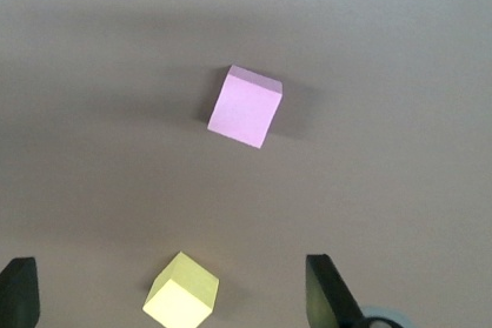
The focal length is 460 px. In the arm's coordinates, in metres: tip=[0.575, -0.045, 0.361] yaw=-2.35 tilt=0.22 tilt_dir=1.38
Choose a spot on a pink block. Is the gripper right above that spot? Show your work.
Pink block: at (248, 101)
Going straight down, the gripper lands at: (245, 85)
Gap right in the image ≈ 0.003 m
Gap up in the image ≈ -0.016 m
Image right, in the arm's axes = (cos(yaw), sin(yaw)) = (cos(-2.35), sin(-2.35)) = (-0.703, -0.711)
Image up, in the arm's axes = (-sin(yaw), cos(yaw)) = (0.711, -0.703)
Move = gap right × image right + gap up × image up = 0.003 × (-0.703, -0.711) + (-0.016) × (0.711, -0.703) = (-0.013, 0.009) m
Goal = tip + move = (0.575, -0.045) + (-0.013, 0.009) = (0.562, -0.036) m
Length of the move = √((-0.013)² + 0.009²) = 0.016 m
Lined up (within 0.02 m)? 0.016 < 0.02, so yes
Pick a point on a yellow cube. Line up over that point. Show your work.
Yellow cube: at (180, 301)
Going straight down, the gripper lands at: (245, 85)
Gap right in the image ≈ -0.072 m
Gap up in the image ≈ -0.261 m
Image right, in the arm's axes = (cos(yaw), sin(yaw)) = (cos(-2.35), sin(-2.35)) = (-0.703, -0.711)
Image up, in the arm's axes = (-sin(yaw), cos(yaw)) = (0.711, -0.703)
Move = gap right × image right + gap up × image up = -0.072 × (-0.703, -0.711) + (-0.261) × (0.711, -0.703) = (-0.135, 0.235) m
Goal = tip + move = (0.575, -0.045) + (-0.135, 0.235) = (0.440, 0.190) m
Length of the move = √((-0.135)² + 0.235²) = 0.271 m
Lined up already (within 0.02 m)? 0.271 ≥ 0.02, so no
